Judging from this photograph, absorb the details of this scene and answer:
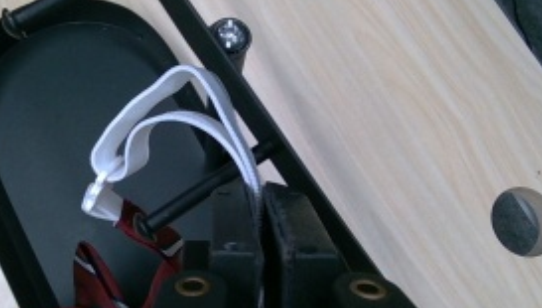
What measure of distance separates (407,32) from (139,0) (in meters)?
0.205

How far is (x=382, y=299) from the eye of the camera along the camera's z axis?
68 millimetres

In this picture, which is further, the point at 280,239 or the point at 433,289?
the point at 433,289

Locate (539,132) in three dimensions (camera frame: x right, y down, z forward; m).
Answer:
(0.196, -0.015, 0.349)

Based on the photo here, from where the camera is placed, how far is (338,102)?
1.076ft

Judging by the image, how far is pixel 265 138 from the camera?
0.331 ft

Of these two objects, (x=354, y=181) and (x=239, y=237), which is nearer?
(x=239, y=237)

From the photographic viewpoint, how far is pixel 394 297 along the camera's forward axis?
69 mm

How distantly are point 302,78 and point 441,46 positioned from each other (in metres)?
0.112

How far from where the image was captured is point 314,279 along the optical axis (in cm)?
7.4

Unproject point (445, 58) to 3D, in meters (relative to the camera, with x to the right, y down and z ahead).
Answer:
(0.130, -0.071, 0.352)

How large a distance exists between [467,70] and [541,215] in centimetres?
11.9

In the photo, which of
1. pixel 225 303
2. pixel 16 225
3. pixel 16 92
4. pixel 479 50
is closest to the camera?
pixel 225 303

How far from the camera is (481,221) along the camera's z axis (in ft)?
1.061

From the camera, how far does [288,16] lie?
1.114ft

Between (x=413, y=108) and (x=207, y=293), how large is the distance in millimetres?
298

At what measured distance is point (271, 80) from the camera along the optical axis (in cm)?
32.3

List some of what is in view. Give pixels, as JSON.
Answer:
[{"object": "bow tie", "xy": [92, 291]}]
